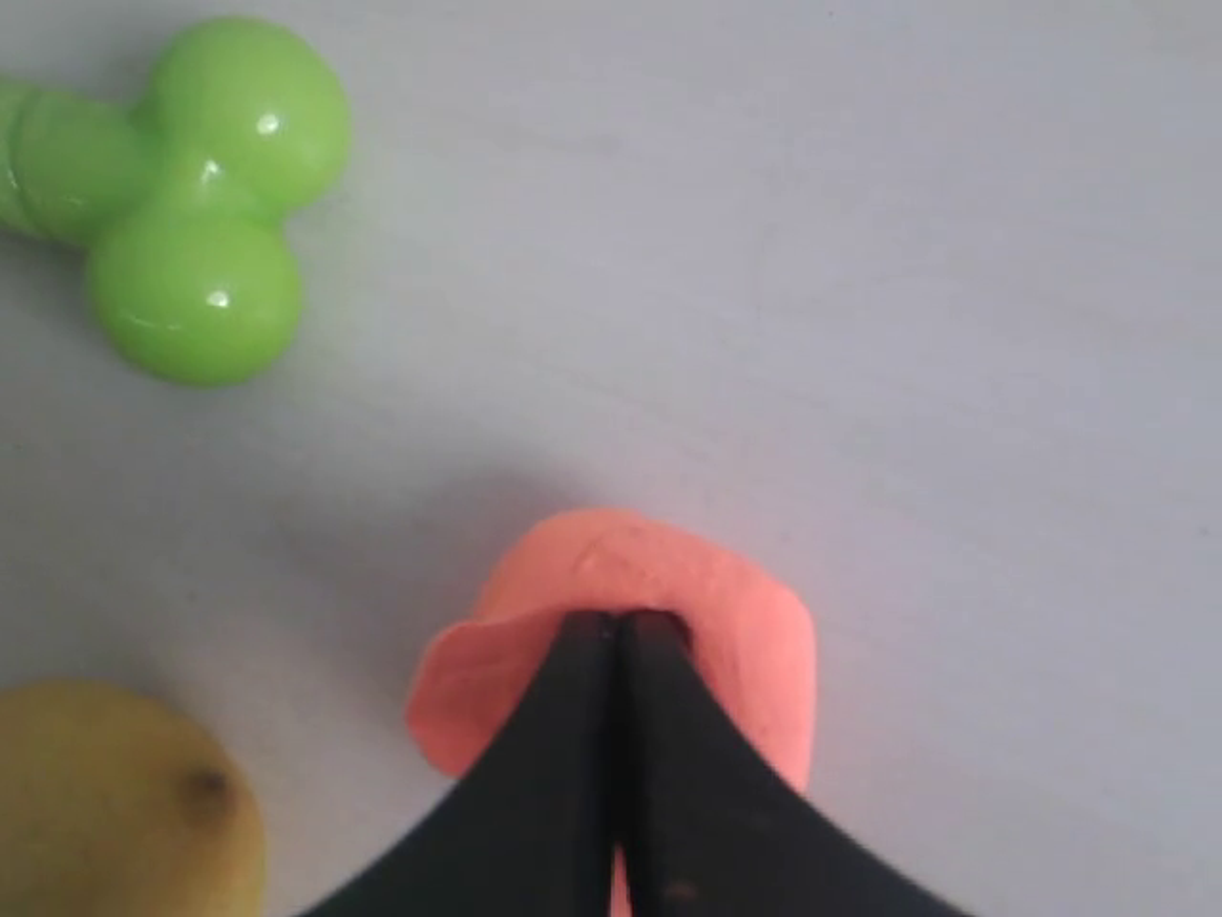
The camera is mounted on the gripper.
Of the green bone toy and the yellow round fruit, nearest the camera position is the yellow round fruit.
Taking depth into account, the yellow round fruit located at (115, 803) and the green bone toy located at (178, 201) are 8.5 cm apart.
